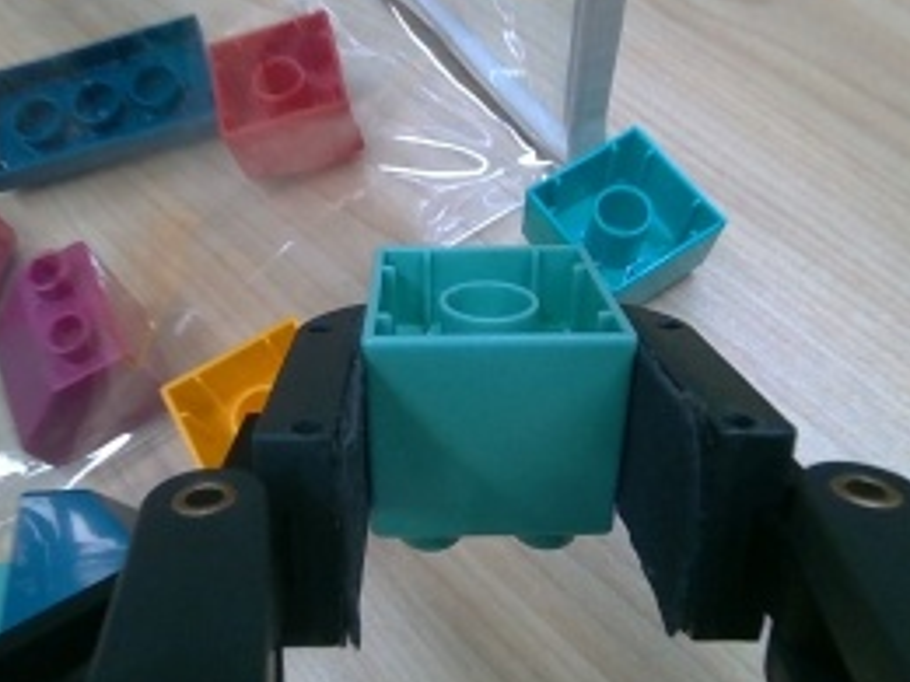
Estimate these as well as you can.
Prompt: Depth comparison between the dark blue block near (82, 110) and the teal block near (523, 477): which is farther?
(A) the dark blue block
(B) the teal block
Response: A

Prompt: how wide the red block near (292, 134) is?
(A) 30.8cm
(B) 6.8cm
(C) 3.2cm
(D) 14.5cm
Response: C

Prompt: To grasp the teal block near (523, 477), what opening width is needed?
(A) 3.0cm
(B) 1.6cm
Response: A

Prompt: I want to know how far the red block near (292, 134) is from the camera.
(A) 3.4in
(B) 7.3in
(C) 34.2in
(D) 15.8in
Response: B

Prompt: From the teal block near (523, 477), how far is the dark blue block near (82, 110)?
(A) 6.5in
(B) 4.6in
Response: A

